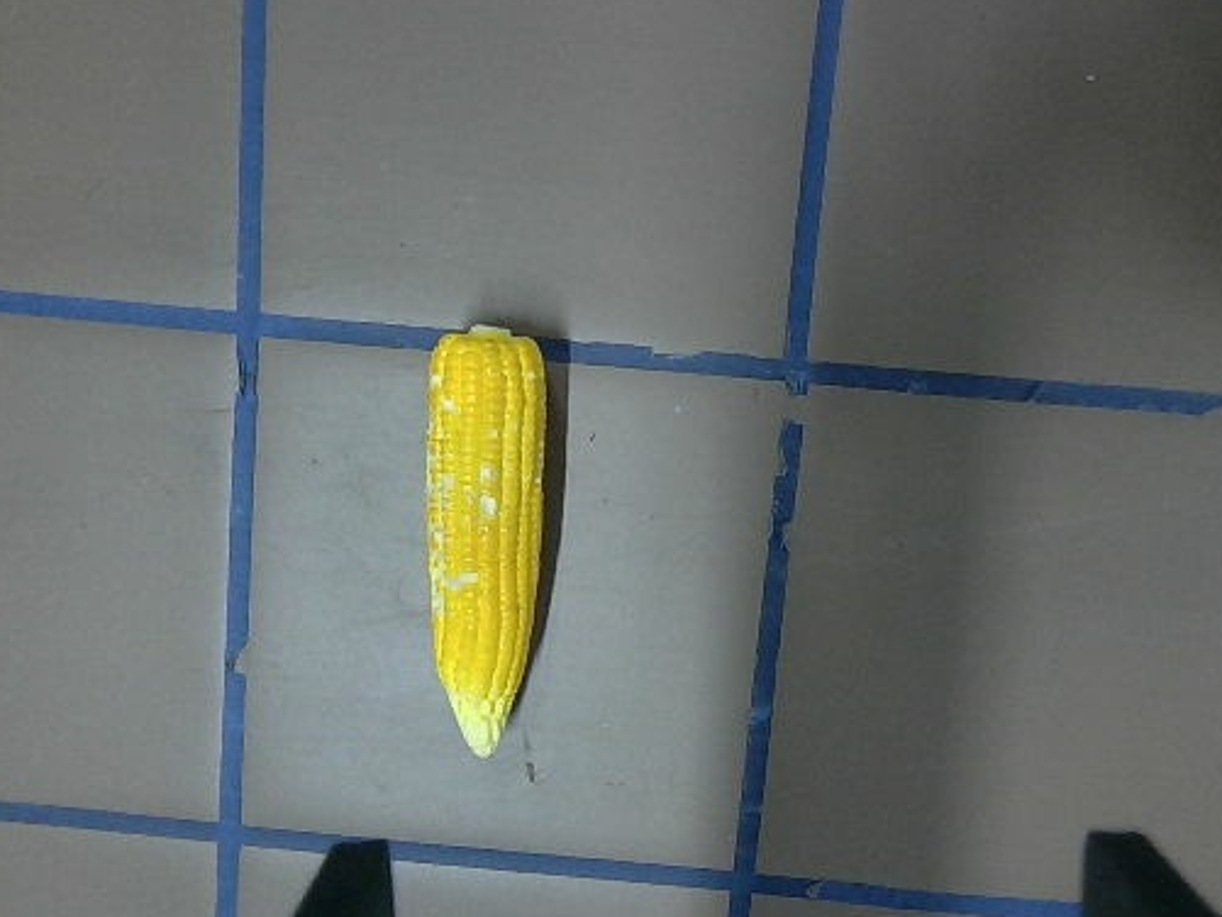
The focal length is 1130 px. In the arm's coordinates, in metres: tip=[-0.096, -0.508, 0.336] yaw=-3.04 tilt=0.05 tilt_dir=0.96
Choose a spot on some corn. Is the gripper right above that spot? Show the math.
Corn: at (484, 374)
Going straight down, the gripper lands at: (693, 479)
Offset right in the image ≈ -0.085 m
Offset up in the image ≈ 0.049 m
Image right, in the arm's axes = (cos(yaw), sin(yaw)) = (cos(-3.04), sin(-3.04)) = (-0.995, -0.101)
Image up, in the arm's axes = (-sin(yaw), cos(yaw)) = (0.101, -0.995)
Move = offset right * image right + offset up * image up = -0.085 * (-0.995, -0.101) + 0.049 * (0.101, -0.995) = (0.090, -0.040) m
Target = tip + move = (-0.096, -0.508) + (0.090, -0.040) = (-0.006, -0.548) m
Length of the move = sqrt(0.090^2 + (-0.040)^2) = 0.098 m
Lined up (within 0.02 m)? 0.098 >= 0.02, so no
